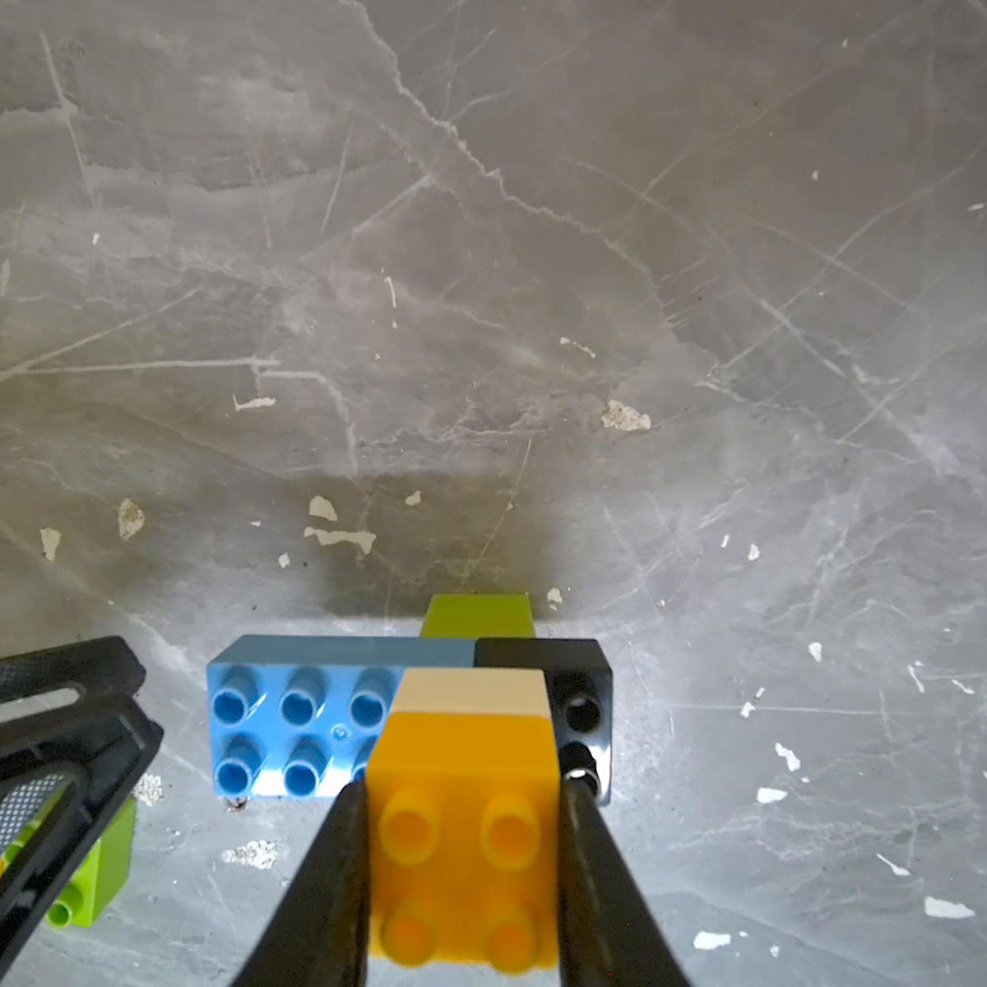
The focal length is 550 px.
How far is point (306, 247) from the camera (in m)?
0.178
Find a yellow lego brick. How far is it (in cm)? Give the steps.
Pixel: (461, 776)
Opposite edges: (371, 840), (556, 842)
Size in pixels = √((556 − 371)² + (842 − 840)²) = 185 px
Actual size ≈ 2.7 cm
Depth = focal length × actual size ÷ size in pixels = 550 × 2.7 ÷ 185 = 8.0 cm
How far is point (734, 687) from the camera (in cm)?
18.5
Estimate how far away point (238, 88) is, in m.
0.175
